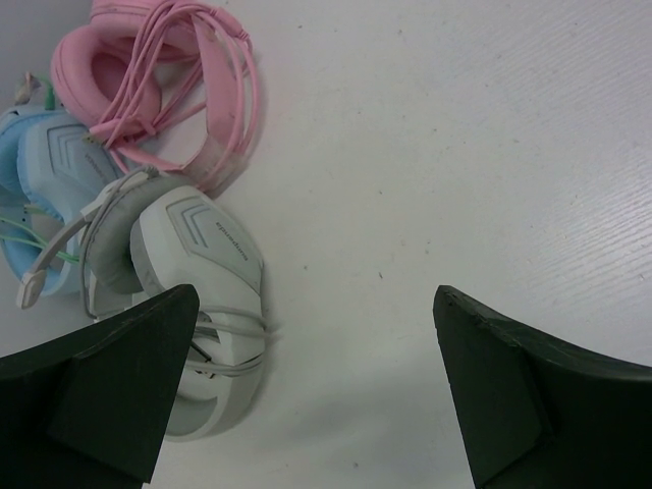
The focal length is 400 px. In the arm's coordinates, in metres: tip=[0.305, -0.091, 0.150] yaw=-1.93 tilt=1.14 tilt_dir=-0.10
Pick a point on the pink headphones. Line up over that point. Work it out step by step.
Pink headphones: pixel (105, 61)
Where the gripper would land: (424, 307)
Gap right in the image ≈ -0.284 m
Gap up in the image ≈ 0.244 m
Image right, in the arm's axes = (cos(yaw), sin(yaw)) = (cos(-1.93), sin(-1.93)) = (-0.352, -0.936)
Image up, in the arm's axes = (-sin(yaw), cos(yaw)) = (0.936, -0.352)
Move = gap right · image right + gap up · image up = -0.284 · (-0.352, -0.936) + 0.244 · (0.936, -0.352) = (0.328, 0.180) m
New position = tip + move = (0.305, -0.091) + (0.328, 0.180) = (0.633, 0.089) m
Length of the move = √(0.328² + 0.180²) = 0.374 m
Already lined up (within 0.02 m)? 0.374 ≥ 0.02, so no
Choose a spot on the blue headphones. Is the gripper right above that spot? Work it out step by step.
Blue headphones: pixel (53, 172)
Where the gripper would land: (424, 307)
Gap right in the image ≈ -0.326 m
Gap up in the image ≈ 0.131 m
Image right, in the arm's axes = (cos(yaw), sin(yaw)) = (cos(-1.93), sin(-1.93)) = (-0.352, -0.936)
Image up, in the arm's axes = (-sin(yaw), cos(yaw)) = (0.936, -0.352)
Move = gap right · image right + gap up · image up = -0.326 · (-0.352, -0.936) + 0.131 · (0.936, -0.352) = (0.237, 0.259) m
New position = tip + move = (0.305, -0.091) + (0.237, 0.259) = (0.542, 0.168) m
Length of the move = √(0.237² + 0.259²) = 0.351 m
Lined up (within 0.02 m)? 0.351 ≥ 0.02, so no
